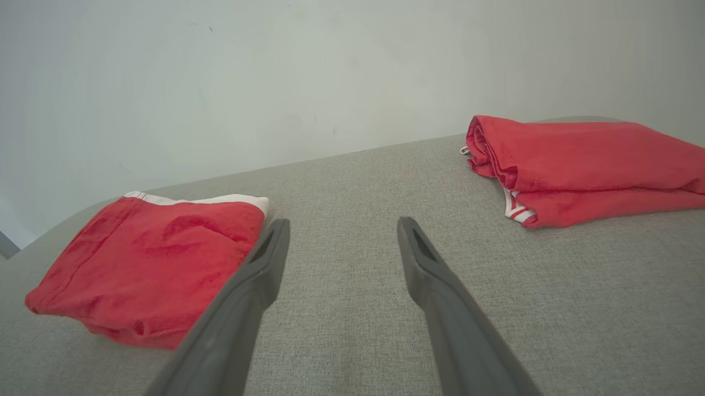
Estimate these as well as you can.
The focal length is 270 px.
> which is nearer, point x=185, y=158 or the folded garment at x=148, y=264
The folded garment at x=148, y=264
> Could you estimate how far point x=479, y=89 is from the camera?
Around 53.4 cm
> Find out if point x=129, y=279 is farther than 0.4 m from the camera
No
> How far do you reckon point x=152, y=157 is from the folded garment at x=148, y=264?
Around 60.5 cm
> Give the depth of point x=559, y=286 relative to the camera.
Around 17.7 cm
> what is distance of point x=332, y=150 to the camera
Around 62.9 cm
